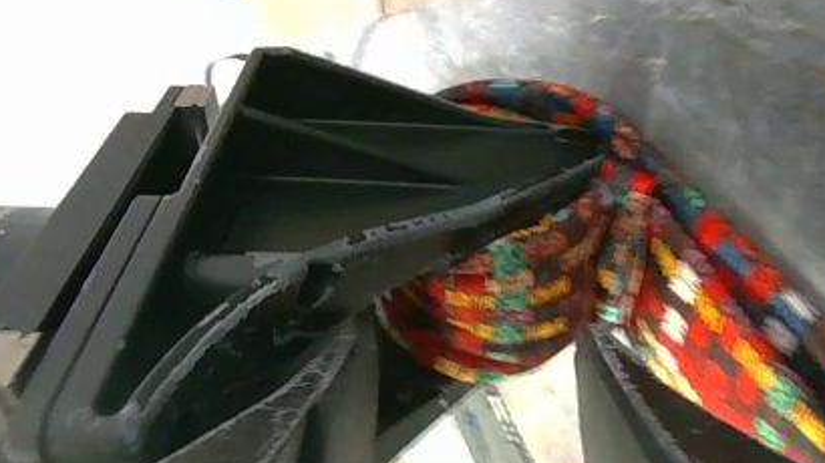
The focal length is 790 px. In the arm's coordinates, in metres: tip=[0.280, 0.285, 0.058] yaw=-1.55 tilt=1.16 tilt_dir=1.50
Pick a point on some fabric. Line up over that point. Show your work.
Fabric: pixel (642, 260)
Spot straight below the gripper: (672, 271)
Error right in the image ≈ -0.009 m
Error up in the image ≈ -0.006 m
Image right, in the arm's axes = (cos(yaw), sin(yaw)) = (cos(-1.55), sin(-1.55)) = (0.021, -1.000)
Image up, in the arm's axes = (-sin(yaw), cos(yaw)) = (1.000, 0.021)
Move = error right × image right + error up × image up = -0.009 × (0.021, -1.000) + (-0.006) × (1.000, 0.021) = (-0.006, 0.009) m
Goal = tip + move = (0.280, 0.285) + (-0.006, 0.009) = (0.274, 0.294) m
Length of the move = √((-0.006)² + 0.009²) = 0.011 m
Lined up before moving (within 0.02 m)? 0.011 < 0.02, so yes
